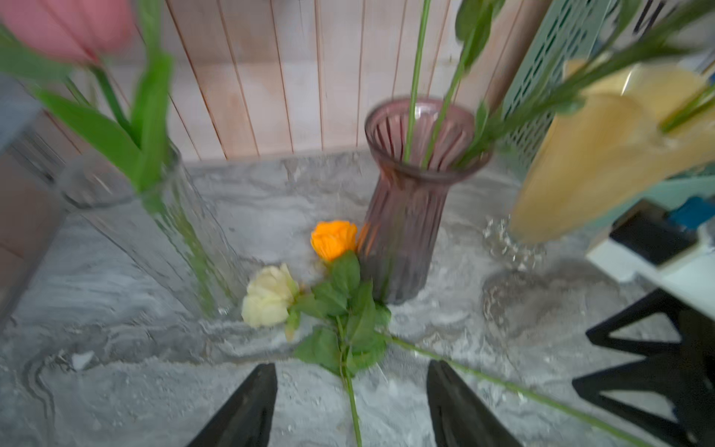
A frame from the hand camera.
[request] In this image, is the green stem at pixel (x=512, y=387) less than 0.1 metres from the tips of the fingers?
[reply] no
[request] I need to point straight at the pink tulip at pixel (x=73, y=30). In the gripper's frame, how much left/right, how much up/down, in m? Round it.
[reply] The sideways and vertical offset from the gripper's axis to the pink tulip at pixel (x=73, y=30) is 0.10 metres to the left and 0.11 metres up.
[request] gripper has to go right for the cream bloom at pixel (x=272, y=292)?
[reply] no
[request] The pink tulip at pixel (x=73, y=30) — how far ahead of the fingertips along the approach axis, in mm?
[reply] It's 46 millimetres.
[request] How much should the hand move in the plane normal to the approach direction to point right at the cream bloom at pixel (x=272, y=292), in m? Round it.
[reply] You'd move 0.09 metres to the left and 0.10 metres down.
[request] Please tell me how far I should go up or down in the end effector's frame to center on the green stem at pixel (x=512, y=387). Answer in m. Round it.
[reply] The up/down move of the end effector in its own frame that lines it up with the green stem at pixel (x=512, y=387) is 0.18 metres down.
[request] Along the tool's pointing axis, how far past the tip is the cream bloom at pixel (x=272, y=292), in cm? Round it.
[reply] 16 centimetres in the pointing direction.
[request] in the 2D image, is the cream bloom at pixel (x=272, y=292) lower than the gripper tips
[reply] No.
